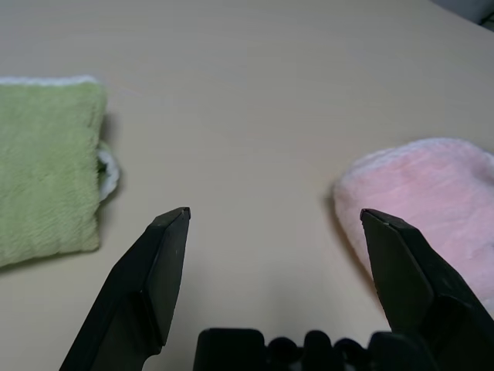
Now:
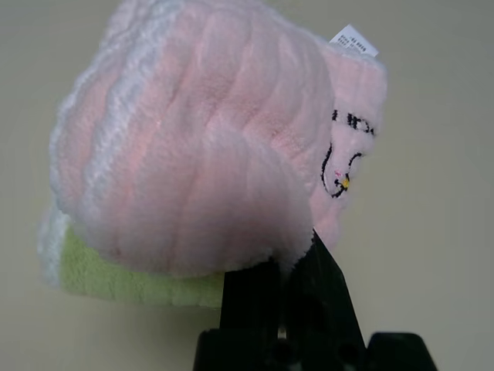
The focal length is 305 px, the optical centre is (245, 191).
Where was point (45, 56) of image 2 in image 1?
out of view
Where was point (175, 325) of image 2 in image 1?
out of view
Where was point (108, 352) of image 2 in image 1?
out of view
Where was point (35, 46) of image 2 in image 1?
out of view
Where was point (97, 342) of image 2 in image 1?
out of view
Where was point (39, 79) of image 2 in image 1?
out of view
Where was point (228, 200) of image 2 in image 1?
out of view
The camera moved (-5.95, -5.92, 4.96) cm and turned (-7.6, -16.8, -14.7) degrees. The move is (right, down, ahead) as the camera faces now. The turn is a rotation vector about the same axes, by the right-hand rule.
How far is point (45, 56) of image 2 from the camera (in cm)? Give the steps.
In image 1: out of view, so can't triangulate
Estimated depth ~ 24.7 cm
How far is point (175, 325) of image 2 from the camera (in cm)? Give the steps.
In image 1: out of view, so can't triangulate
Estimated depth ~ 15.7 cm
